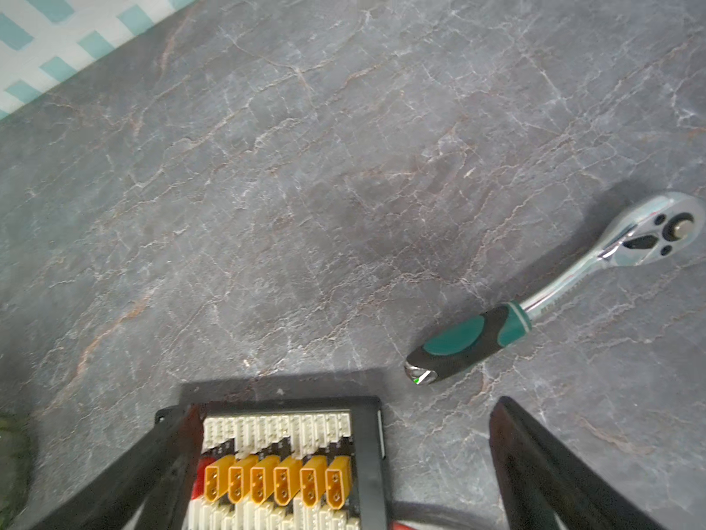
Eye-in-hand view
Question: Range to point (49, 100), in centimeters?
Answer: About 32.0 centimeters from the camera.

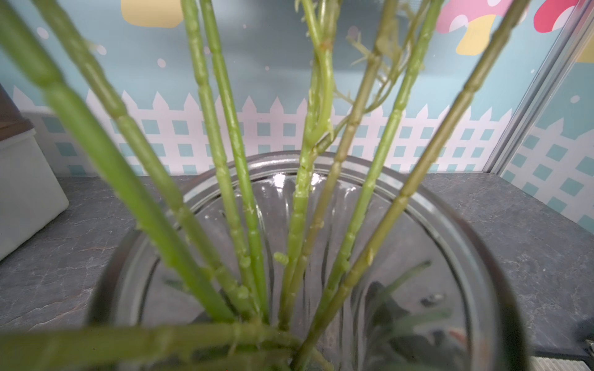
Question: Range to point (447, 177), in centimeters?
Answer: About 54.7 centimeters from the camera.

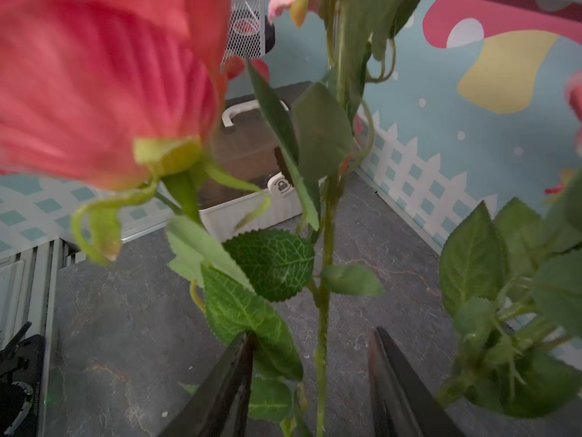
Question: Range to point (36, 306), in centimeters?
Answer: About 49.6 centimeters from the camera.

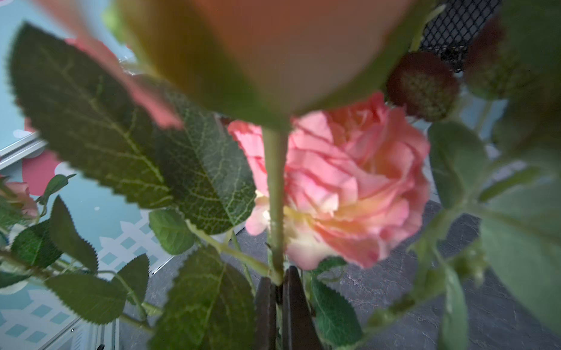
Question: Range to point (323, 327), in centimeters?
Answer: About 11.4 centimeters from the camera.

